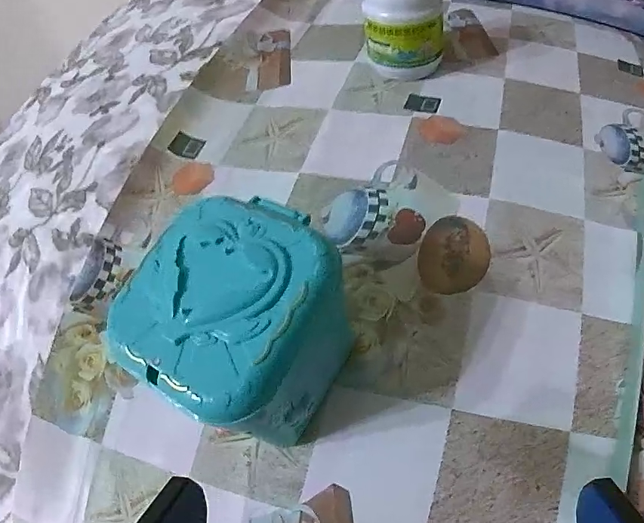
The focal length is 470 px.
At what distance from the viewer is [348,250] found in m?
0.271

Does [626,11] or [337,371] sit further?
[626,11]

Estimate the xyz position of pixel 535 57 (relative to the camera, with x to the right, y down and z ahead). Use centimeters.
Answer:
(17.5, -18.7, 34.7)

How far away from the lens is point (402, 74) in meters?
0.342

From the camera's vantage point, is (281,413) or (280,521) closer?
(281,413)

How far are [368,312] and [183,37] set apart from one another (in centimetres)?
40.7

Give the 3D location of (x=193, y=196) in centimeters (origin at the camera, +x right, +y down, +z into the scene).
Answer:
(-9.0, -4.7, 31.5)

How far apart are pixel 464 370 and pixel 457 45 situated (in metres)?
0.294

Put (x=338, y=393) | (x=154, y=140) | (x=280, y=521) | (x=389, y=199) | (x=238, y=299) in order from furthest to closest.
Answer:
(x=154, y=140) → (x=389, y=199) → (x=338, y=393) → (x=280, y=521) → (x=238, y=299)

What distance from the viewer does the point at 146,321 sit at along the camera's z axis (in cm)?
16.6

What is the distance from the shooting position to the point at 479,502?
0.184 m

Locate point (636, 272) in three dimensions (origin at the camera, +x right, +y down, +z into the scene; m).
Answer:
(0.181, -0.001, 0.226)

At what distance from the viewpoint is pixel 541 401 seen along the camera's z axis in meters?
0.204

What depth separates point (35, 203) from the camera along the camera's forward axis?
14.57 inches

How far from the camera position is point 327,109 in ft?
1.127

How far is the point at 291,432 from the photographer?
0.200 metres

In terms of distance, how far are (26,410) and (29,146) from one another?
310 millimetres

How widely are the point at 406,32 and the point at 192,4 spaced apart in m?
0.356

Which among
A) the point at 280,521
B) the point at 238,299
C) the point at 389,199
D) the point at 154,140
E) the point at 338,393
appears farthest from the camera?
the point at 154,140

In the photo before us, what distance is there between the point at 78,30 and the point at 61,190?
1.852 ft

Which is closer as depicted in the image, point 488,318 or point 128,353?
point 128,353

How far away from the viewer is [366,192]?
29.2cm

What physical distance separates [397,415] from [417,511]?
4.8 centimetres
